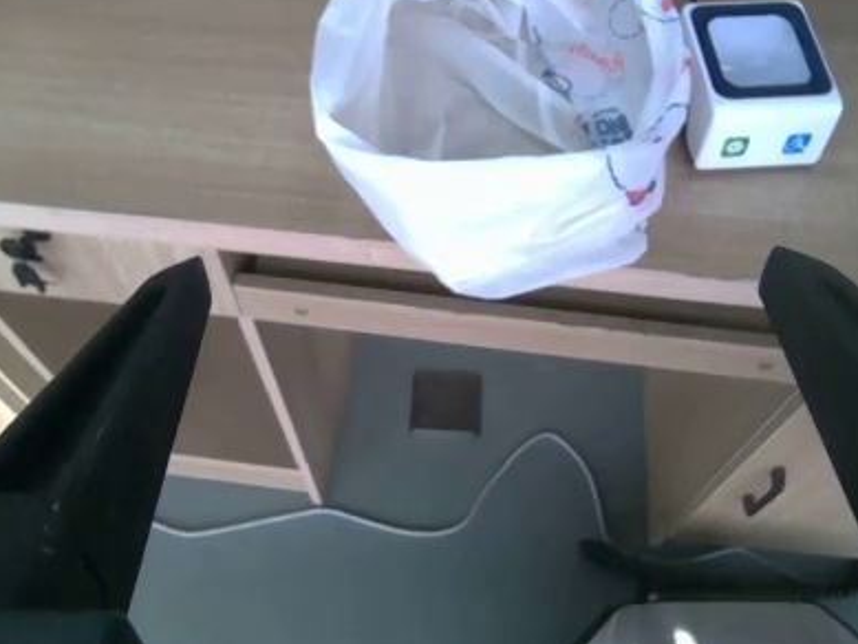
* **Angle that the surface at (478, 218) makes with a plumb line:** 15 degrees
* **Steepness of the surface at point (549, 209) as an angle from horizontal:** 70 degrees
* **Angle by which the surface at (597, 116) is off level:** 15 degrees
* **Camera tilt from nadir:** 33 degrees
